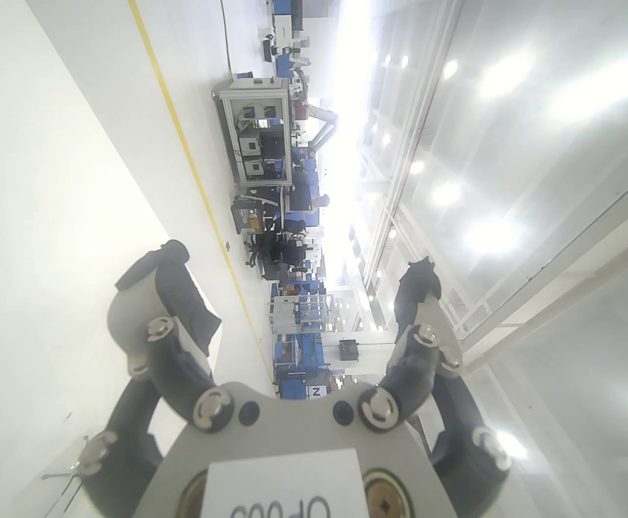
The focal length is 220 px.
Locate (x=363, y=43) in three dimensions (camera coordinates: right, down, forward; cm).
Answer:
(143.7, -501.0, 514.0)

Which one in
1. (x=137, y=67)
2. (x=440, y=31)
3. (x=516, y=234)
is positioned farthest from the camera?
(x=440, y=31)

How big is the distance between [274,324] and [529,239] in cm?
528.5

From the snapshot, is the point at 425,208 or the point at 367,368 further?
the point at 367,368

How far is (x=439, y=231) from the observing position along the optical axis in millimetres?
5090

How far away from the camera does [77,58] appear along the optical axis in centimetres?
105.3

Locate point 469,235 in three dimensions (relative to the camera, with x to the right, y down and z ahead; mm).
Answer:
(3358, -434, 4397)

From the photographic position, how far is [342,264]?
709.3 centimetres

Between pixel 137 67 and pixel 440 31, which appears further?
pixel 440 31

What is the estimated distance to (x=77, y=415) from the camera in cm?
32.3

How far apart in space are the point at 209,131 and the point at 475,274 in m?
5.235

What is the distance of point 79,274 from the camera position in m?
0.331

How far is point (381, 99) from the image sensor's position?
562.1 cm

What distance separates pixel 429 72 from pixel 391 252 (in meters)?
4.307

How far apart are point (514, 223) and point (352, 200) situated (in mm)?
3683

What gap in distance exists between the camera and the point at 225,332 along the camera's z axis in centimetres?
277.2

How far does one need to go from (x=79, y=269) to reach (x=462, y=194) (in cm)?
556.5

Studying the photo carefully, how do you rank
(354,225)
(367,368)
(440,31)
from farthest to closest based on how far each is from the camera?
(354,225) → (367,368) → (440,31)

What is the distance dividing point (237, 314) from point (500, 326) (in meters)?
4.526

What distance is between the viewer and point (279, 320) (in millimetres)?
5717

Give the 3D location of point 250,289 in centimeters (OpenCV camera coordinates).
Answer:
(-96.1, 59.3, 405.9)

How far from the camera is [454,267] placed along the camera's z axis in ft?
15.862

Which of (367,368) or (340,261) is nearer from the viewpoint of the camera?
(367,368)
